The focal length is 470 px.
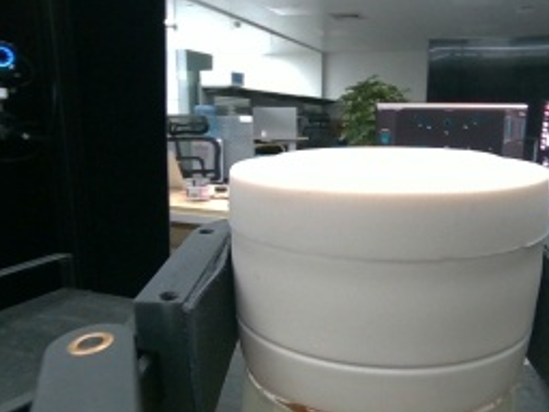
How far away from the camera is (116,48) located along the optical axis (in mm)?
1340

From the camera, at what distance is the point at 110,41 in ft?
4.42

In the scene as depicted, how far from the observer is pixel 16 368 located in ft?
0.94

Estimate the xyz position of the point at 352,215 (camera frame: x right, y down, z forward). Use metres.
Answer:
(0.010, 0.001, 0.059)

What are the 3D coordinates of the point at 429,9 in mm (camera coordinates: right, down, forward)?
(1796, -2263, 5242)

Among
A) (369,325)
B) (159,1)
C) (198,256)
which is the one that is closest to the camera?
(369,325)

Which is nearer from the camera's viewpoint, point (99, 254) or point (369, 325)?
point (369, 325)

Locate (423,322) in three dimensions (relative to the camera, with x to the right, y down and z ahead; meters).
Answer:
(0.020, 0.016, 0.060)

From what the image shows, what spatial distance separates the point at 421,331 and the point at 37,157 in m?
1.50

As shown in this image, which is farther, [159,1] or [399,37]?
[399,37]

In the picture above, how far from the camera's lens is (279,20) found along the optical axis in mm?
5684

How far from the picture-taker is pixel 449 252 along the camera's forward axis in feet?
0.19

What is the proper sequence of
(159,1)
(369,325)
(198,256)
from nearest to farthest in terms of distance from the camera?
(369,325)
(198,256)
(159,1)

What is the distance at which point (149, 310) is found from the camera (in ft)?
0.23

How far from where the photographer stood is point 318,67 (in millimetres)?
6198

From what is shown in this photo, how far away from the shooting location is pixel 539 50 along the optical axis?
4.12 m

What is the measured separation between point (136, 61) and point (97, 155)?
29.7cm

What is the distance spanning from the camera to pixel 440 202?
5.8 cm

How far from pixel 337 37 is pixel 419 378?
6183mm

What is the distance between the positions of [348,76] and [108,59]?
485.9cm

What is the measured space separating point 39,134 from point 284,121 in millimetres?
3959

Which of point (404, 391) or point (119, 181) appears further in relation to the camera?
point (119, 181)

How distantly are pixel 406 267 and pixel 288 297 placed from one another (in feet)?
0.06
